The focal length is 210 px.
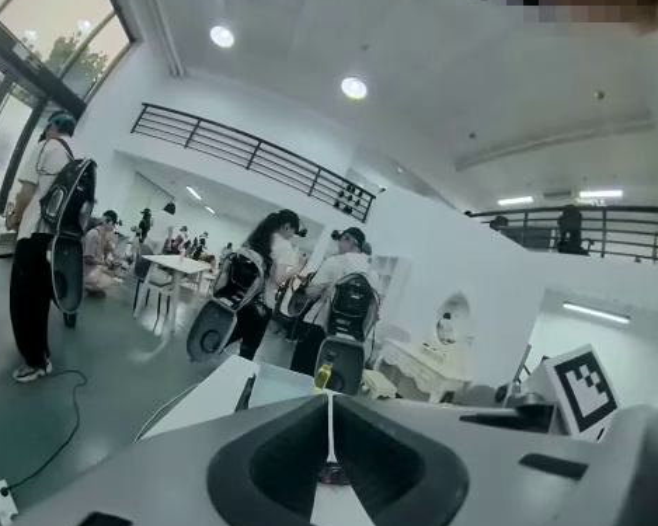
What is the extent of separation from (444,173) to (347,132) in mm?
2805

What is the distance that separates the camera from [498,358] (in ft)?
5.14

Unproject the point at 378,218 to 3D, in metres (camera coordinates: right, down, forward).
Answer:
(1.073, -1.000, 4.630)

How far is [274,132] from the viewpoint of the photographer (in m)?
4.28

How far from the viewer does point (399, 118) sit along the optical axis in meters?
4.38

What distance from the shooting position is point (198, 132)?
371.5 cm

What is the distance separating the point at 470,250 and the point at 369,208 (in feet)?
10.30

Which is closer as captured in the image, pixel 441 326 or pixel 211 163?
pixel 441 326

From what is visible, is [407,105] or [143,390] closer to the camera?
[143,390]

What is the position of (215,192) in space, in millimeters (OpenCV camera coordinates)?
(-2513, -1631, 4390)

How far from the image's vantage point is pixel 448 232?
9.116 feet

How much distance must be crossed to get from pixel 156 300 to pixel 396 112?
5.75 m

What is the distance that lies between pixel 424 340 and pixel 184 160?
5.24 m

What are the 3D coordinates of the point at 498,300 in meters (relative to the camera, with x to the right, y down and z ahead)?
(1.741, 0.334, 1.817)

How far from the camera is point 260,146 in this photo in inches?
165.49

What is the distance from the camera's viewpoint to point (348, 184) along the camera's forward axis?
194.96 inches

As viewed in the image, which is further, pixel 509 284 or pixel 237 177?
pixel 237 177

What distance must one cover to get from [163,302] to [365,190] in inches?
187.27

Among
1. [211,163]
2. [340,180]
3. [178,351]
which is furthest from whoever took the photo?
[340,180]

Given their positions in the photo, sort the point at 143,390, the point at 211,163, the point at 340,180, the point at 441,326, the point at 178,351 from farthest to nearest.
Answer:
the point at 340,180 → the point at 211,163 → the point at 441,326 → the point at 178,351 → the point at 143,390

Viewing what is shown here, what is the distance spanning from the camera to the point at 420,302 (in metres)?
2.72

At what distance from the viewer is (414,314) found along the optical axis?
270.8 centimetres

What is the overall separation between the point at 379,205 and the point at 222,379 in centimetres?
483.2
